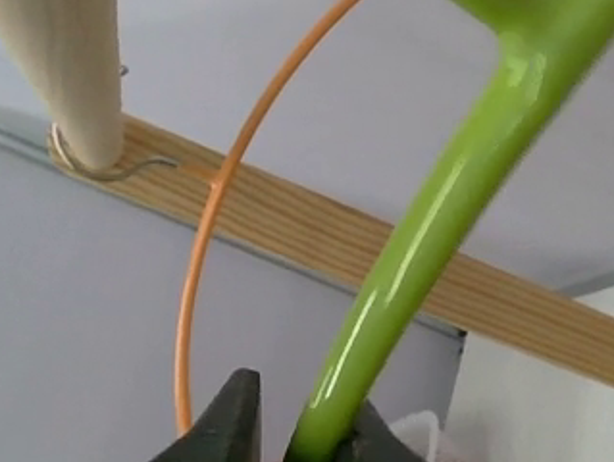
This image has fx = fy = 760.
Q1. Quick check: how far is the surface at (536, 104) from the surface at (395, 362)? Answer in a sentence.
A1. Measured point to point, the surface at (536, 104) and the surface at (395, 362) are 111.9 cm apart.

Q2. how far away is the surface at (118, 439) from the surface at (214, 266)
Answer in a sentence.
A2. Measured in 3D, the distance from the surface at (214, 266) to the surface at (118, 439) is 27.8 cm.

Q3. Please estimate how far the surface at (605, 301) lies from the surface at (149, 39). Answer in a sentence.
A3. The segment joining the surface at (605, 301) and the surface at (149, 39) has a length of 57.7 cm.

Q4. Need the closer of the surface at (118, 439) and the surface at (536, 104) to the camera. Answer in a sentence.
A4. Of the two, the surface at (118, 439) and the surface at (536, 104), the one nearest the camera is the surface at (536, 104).

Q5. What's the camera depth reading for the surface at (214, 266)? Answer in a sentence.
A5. The distance from the camera to the surface at (214, 266) is 110.7 cm.

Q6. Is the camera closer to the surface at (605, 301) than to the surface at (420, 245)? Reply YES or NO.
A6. NO.

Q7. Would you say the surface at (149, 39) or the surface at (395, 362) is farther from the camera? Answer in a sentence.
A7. Of the surface at (149, 39) and the surface at (395, 362), the camera is farther from the surface at (395, 362).

